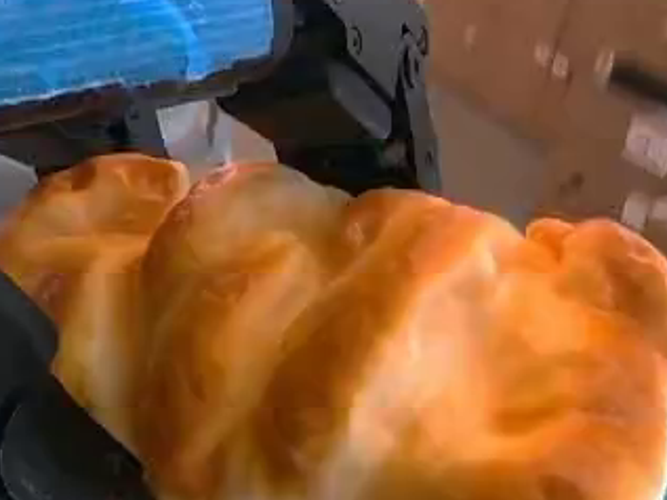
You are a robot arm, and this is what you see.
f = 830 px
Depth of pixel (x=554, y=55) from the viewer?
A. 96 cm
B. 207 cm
B.
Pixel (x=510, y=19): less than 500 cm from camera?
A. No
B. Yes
B.
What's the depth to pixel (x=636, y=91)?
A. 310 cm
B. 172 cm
B.
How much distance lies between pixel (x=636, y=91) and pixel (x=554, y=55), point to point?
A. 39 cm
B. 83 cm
A.
